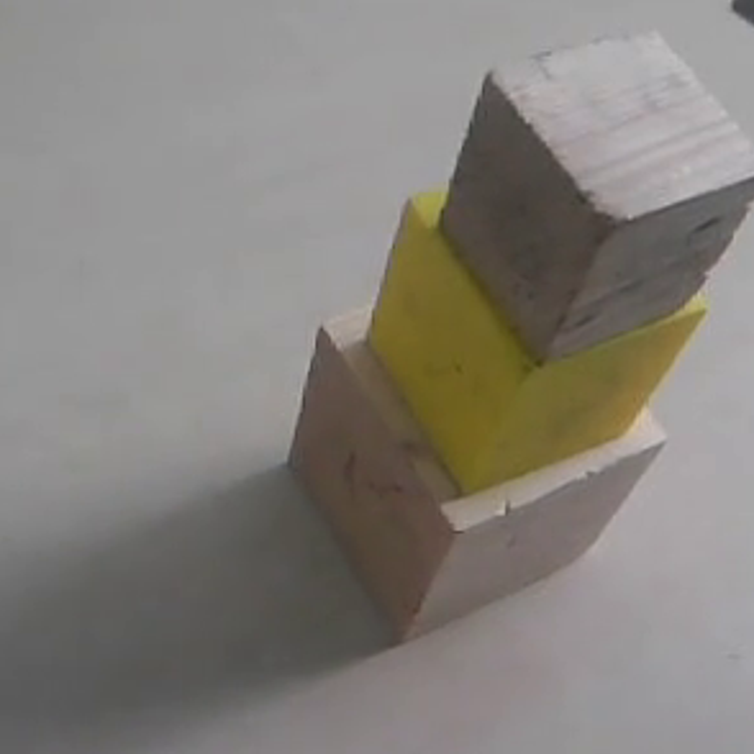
Viewed in portrait after a clockwise quarter-turn, does the large pale wood cube at (609,180) lie toward the top or bottom?

bottom

Sweeping your eyes across the image from left to right, which do you reach first, the smallest tan cube at (437,552) or the large pale wood cube at (609,180)?

the smallest tan cube

